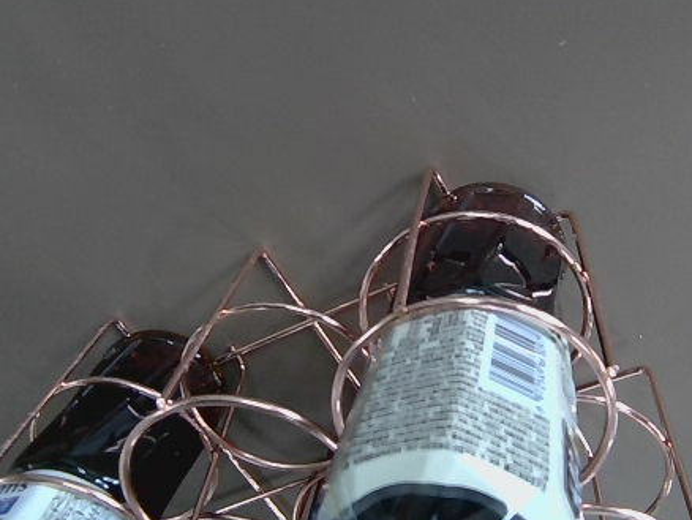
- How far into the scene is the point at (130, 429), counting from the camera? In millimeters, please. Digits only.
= 306
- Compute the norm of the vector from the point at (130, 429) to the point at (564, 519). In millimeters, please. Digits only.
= 204
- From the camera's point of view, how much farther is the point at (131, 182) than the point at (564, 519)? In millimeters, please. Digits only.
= 175
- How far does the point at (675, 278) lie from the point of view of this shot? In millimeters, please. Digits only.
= 316
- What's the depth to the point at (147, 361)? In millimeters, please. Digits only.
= 342
